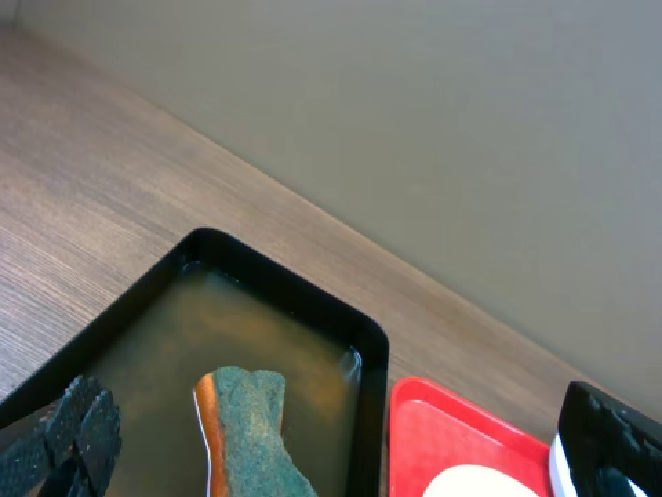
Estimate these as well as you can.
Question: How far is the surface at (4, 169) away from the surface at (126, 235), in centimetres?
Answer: approx. 10.9cm

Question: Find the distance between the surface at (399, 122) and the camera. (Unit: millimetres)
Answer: approx. 565mm

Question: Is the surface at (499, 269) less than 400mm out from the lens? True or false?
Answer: false

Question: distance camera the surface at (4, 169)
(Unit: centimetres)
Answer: approx. 36.8cm

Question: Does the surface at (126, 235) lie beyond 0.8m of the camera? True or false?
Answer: false

